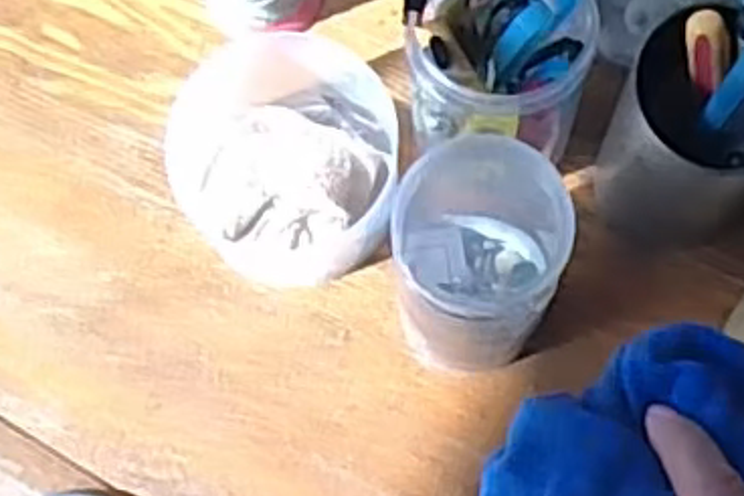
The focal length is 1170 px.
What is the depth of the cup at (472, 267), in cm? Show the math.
Endpoints: (482, 133), (482, 372)
Real span ~ 9.4 cm
Span in pixels = 372 - 133 = 239 px
Distance from the camera = focal length * real span / span in pixels = 1170 * 9.4 / 239 = 46.0 cm
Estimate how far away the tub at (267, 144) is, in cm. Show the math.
Endpoints: (280, 32), (280, 290)
Real span ~ 11.4 cm
Span in pixels = 290 - 32 = 258 px
Distance from the camera = focal length * real span / span in pixels = 1170 * 11.4 / 258 = 51.7 cm
